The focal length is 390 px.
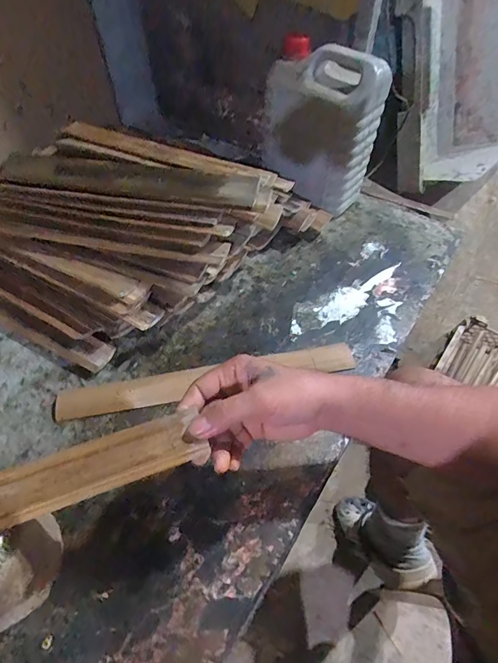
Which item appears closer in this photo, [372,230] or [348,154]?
[348,154]

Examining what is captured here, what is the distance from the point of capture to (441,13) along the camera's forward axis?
944mm

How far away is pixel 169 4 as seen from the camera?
0.716 metres

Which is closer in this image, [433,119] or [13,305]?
[13,305]

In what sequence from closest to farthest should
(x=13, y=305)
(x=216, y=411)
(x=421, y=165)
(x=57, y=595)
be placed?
(x=216, y=411) → (x=57, y=595) → (x=13, y=305) → (x=421, y=165)

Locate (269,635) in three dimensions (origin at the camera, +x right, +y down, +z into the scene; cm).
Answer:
(3.8, 58.1, 74.7)

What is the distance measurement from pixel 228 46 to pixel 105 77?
28.2 cm

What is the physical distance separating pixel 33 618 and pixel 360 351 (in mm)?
443

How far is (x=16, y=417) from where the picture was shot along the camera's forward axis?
1.524 feet

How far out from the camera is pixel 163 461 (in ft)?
1.005

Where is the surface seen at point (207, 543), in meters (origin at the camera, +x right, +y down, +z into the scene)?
(-0.040, 0.204, 0.378)

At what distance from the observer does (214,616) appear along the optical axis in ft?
1.120

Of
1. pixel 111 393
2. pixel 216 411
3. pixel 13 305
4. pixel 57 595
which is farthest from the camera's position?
pixel 13 305

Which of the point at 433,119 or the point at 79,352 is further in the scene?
the point at 433,119

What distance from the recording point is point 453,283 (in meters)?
1.082

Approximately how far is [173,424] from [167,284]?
218 mm

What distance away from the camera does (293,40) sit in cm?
57.6

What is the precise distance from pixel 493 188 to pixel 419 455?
1.099 m

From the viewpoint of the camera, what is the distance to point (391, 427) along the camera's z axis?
34.9 centimetres

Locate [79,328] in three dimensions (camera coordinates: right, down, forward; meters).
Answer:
(-0.222, -0.005, 0.512)

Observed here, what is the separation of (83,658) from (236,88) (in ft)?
2.797

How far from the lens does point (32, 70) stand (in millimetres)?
698

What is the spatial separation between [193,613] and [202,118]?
85.7 cm
